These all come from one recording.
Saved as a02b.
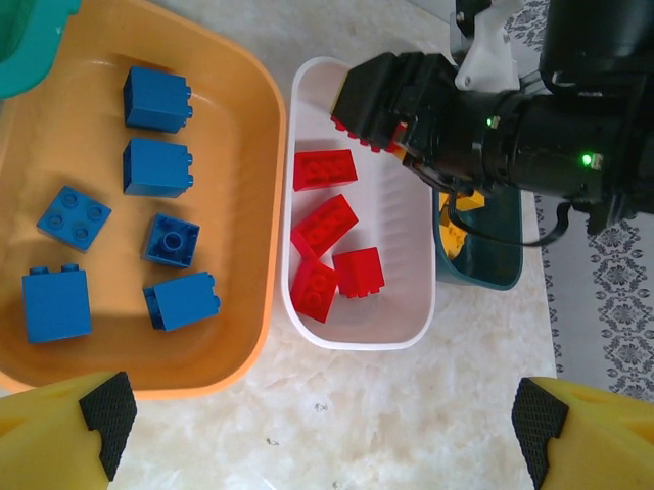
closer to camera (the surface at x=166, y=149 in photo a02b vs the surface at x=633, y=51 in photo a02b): The surface at x=633, y=51 in photo a02b.
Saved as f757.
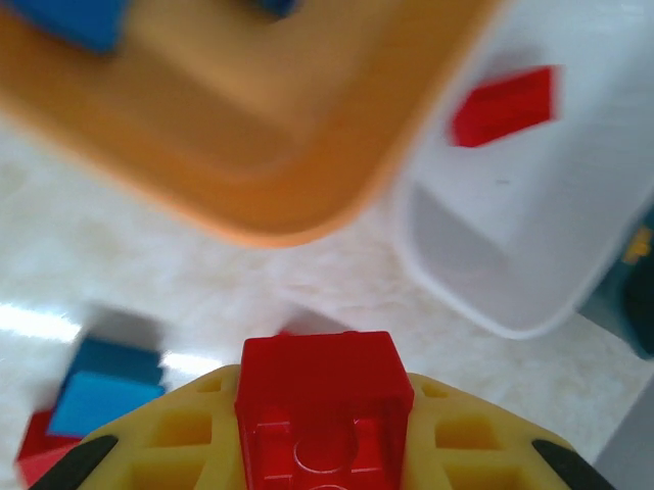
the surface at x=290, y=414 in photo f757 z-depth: 67 mm.
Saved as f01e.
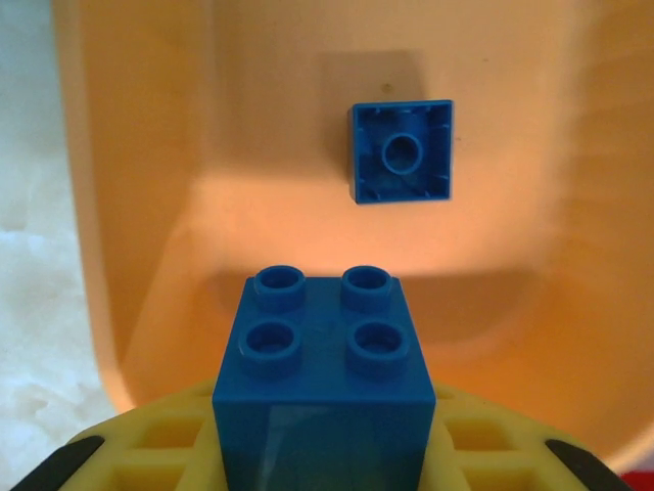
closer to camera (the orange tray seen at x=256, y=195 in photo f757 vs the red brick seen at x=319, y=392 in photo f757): The red brick.
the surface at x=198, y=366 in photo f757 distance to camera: 227 mm.
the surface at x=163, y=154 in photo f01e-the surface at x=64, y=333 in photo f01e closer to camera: The surface at x=163, y=154 in photo f01e.
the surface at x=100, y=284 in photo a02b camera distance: 273 mm.
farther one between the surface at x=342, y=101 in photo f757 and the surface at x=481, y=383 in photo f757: The surface at x=481, y=383 in photo f757.
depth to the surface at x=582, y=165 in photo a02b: 196 mm.
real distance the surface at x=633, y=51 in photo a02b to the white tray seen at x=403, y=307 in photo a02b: 261 mm.
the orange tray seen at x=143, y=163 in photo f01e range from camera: 116 mm.
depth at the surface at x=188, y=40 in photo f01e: 134 mm.
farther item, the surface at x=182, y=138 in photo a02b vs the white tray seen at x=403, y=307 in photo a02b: The white tray seen at x=403, y=307 in photo a02b.
